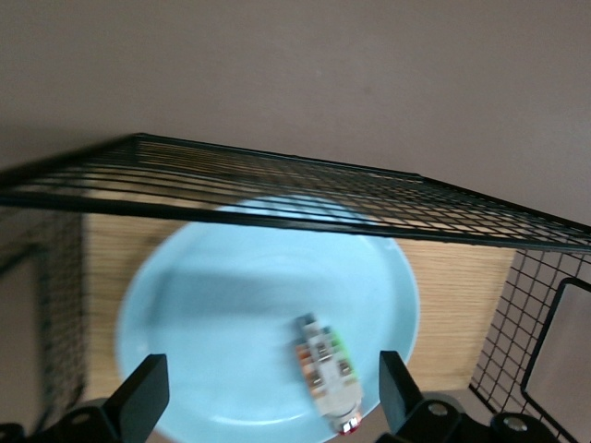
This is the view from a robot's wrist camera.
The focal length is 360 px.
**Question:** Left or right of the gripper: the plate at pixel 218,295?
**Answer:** left

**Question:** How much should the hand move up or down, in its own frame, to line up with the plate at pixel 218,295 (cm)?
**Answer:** 1.3 up

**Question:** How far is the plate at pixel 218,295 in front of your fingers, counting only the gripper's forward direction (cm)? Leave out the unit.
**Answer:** 6.1

